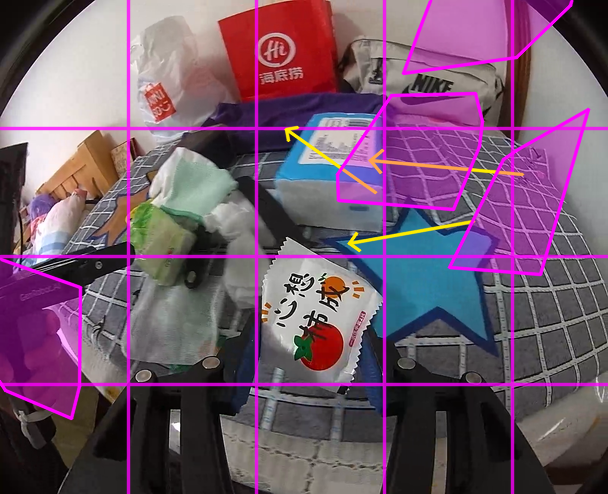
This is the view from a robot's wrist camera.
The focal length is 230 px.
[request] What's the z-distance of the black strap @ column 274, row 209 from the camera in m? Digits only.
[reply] 0.194
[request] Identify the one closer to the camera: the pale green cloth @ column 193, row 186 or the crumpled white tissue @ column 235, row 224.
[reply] crumpled white tissue
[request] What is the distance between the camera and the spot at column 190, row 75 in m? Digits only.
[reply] 0.340
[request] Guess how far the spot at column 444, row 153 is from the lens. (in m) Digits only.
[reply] 0.274
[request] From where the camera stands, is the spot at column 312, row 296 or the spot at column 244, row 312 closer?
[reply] spot at column 312, row 296
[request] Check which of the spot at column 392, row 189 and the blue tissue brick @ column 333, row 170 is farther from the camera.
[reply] spot at column 392, row 189
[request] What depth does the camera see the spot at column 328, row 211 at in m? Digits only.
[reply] 0.199
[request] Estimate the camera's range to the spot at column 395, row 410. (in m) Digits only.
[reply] 0.062
